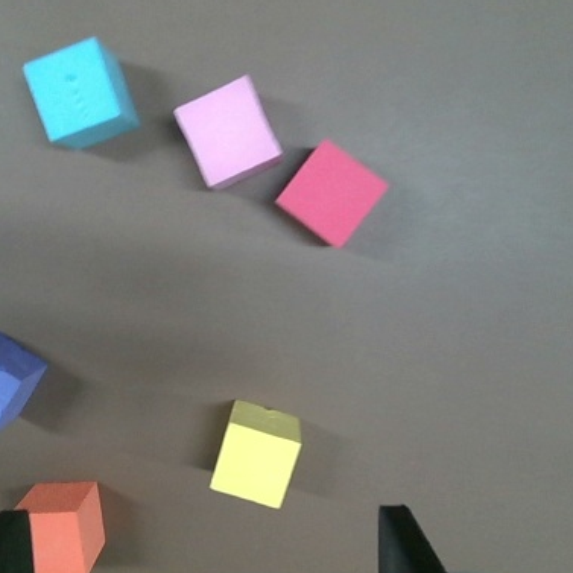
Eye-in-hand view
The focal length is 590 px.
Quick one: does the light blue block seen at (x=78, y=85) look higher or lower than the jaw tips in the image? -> Higher.
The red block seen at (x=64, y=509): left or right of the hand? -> Left.
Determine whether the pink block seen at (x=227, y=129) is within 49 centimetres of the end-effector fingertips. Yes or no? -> Yes.
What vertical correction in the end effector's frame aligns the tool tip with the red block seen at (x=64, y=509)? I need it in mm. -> Down by 153 millimetres.
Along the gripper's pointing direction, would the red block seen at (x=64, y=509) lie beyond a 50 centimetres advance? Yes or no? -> No.
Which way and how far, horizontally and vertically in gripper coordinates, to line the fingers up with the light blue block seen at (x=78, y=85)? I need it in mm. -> Left by 110 millimetres, up by 186 millimetres.
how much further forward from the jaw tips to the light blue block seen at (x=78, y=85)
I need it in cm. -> Approximately 29.4 centimetres.
